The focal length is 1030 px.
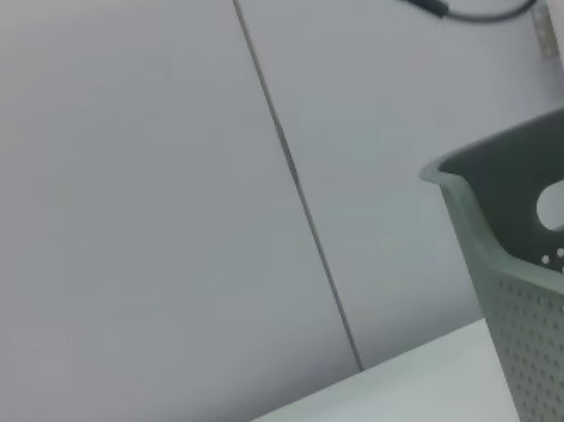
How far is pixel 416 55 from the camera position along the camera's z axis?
87.9cm

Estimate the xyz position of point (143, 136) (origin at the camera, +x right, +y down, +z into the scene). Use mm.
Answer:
(-110, -59, 823)

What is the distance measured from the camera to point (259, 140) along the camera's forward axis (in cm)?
85.0

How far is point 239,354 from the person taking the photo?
863 mm

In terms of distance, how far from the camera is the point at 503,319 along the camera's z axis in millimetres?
497

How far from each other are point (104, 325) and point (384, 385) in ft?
0.753

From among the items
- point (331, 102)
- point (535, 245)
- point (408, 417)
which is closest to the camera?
point (535, 245)

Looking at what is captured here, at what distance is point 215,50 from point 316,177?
0.134m

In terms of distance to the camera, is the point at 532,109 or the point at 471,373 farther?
the point at 532,109

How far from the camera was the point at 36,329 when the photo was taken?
81.4cm

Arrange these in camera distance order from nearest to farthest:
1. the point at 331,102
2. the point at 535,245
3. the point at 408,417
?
the point at 535,245 → the point at 408,417 → the point at 331,102

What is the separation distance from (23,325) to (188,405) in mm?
151

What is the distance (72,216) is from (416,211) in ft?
0.961

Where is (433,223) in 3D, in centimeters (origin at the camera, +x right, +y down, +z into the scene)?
(13.2, 1.1, 90.0)

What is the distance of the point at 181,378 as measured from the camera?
85.1 centimetres

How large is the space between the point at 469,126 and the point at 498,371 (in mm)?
235

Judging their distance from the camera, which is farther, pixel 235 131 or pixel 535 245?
pixel 235 131

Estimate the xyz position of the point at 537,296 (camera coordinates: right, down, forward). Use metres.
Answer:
(0.110, 0.037, 0.443)

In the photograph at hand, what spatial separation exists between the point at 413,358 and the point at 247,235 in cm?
17.1

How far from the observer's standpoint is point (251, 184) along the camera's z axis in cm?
85.2

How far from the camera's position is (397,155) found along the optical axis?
88.5 centimetres

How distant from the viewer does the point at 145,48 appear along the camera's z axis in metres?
0.817
